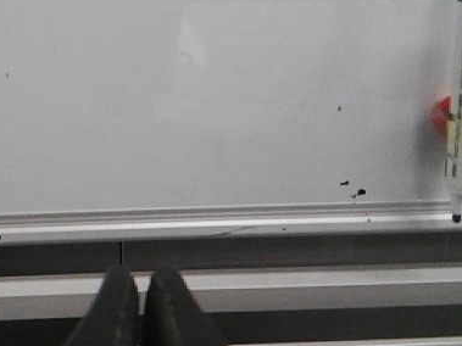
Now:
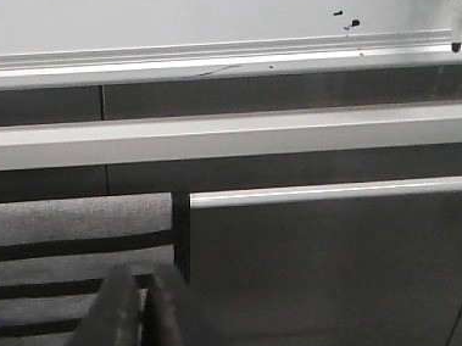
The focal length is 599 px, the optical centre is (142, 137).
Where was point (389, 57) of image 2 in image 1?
[396, 224]
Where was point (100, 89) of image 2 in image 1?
[120, 246]
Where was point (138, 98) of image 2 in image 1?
[158, 253]
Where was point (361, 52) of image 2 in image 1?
[369, 218]
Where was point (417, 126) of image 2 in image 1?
[428, 288]
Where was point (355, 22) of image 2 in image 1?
[361, 191]
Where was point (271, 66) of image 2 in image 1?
[283, 228]
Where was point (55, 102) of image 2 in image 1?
[80, 255]
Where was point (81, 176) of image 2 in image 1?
hidden
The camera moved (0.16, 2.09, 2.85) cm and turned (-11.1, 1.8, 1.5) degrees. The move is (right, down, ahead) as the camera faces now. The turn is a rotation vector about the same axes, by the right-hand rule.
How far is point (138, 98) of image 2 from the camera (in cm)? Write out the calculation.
Match in image 1: (158, 253)
Lens distortion: small
Without the rotation = (158, 253) rotated by (11.1, -1.8, -1.5) degrees = (140, 135)
Shift in y = 135 - 98 = 37 px
Pixels from centre = 135 - 137 = -2 px
Depth = (focal length · move down - pixels from centre · move ahead) / shift = (599 · 2.09 - (-2) · 2.85) / 37 = (1251.91 - (-5.7)) / 37 = 1257.61 / 37 = 34.0 cm
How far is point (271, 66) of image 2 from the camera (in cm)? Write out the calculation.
Match in image 1: (283, 228)
Lens distortion: small
Without the rotation = (283, 228) rotated by (11.1, -1.8, -1.5) degrees = (263, 108)
Shift in y = 108 - 66 = 42 px
Pixels from centre = 108 - 137 = -29 px
Depth = (focal length · move down - pixels from centre · move ahead) / shift = (599 · 2.09 - (-29) · 2.85) / 42 = (1251.91 - (-82.65)) / 42 = 1334.56 / 42 = 31.8 cm
